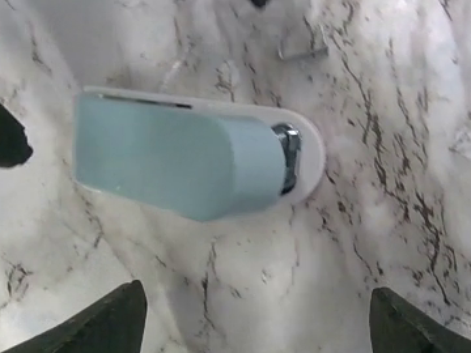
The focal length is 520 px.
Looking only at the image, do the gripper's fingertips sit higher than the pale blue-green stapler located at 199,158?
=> No.
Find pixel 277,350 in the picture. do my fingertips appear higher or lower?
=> Higher.
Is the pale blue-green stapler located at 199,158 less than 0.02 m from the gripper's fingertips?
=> No.
